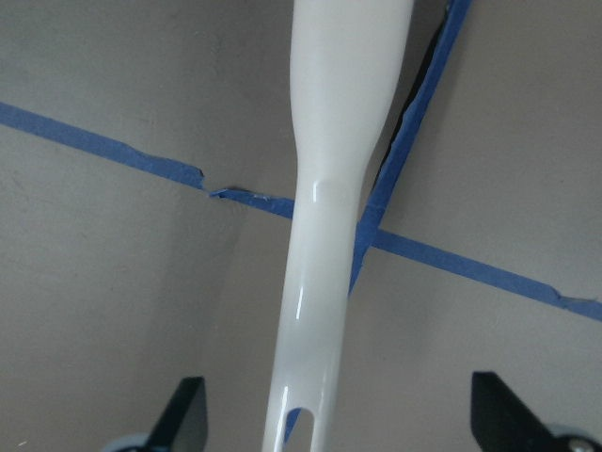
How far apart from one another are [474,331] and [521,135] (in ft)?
0.341

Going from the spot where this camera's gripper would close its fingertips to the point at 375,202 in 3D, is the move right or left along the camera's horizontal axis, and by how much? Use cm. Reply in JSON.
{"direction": "right", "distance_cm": 2.3}

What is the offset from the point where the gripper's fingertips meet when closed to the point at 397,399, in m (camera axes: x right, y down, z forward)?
(0.042, 0.040, 0.088)

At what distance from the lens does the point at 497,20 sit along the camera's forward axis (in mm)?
184

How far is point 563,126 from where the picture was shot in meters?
0.198

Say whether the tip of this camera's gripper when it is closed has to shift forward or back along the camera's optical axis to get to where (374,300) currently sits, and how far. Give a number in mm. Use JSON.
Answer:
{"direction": "forward", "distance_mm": 68}

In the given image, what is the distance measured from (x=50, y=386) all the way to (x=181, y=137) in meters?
0.167

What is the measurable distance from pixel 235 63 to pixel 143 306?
5.24 inches

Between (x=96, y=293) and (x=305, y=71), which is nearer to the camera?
(x=305, y=71)

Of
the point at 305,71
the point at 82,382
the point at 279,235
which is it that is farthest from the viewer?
the point at 82,382

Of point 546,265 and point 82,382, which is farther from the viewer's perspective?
point 82,382

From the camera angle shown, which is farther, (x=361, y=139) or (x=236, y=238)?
(x=236, y=238)

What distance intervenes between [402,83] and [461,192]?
0.194 feet

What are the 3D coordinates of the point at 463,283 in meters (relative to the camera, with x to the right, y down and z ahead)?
(0.083, 0.029, 0.225)

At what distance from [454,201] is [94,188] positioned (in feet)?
0.573

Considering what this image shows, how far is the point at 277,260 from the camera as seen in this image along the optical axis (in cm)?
22.3

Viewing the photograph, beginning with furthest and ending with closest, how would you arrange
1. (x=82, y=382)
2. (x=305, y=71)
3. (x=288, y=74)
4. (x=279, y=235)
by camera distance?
1. (x=82, y=382)
2. (x=279, y=235)
3. (x=288, y=74)
4. (x=305, y=71)

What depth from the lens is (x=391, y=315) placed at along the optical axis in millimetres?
231

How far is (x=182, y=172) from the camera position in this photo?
0.686 feet

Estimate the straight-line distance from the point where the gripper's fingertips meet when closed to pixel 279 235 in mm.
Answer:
82

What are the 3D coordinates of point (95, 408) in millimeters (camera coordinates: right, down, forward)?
(-121, 106, 255)

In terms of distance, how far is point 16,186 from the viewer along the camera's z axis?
213mm

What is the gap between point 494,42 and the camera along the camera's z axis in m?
0.187

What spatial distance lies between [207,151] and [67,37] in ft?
0.252

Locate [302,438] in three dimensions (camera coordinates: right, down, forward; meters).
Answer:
(0.000, 0.125, 0.259)

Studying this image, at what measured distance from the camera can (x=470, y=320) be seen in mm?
231

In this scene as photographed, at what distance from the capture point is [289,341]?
146 millimetres
